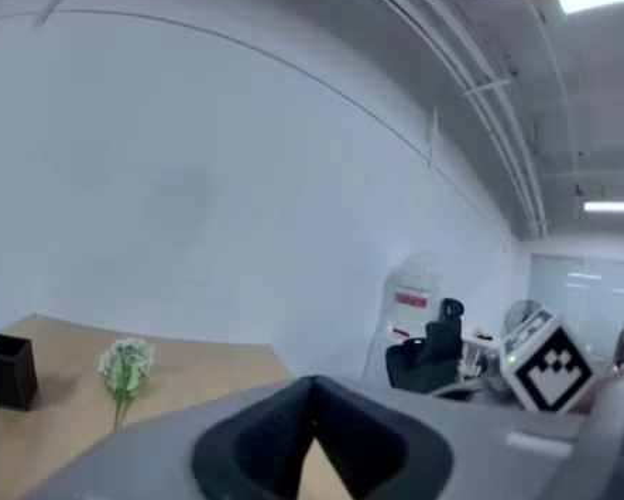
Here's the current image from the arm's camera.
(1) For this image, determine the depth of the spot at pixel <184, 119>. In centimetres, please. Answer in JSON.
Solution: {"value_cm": 73}
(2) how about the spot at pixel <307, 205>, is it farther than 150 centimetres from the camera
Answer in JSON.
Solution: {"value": false}
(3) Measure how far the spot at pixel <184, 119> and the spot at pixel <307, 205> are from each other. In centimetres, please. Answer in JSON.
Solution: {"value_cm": 66}
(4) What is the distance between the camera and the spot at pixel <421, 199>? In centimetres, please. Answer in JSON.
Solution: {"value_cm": 149}
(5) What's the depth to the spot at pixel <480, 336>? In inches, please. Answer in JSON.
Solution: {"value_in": 87}
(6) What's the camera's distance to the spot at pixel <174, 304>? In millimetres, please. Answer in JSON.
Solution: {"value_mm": 708}
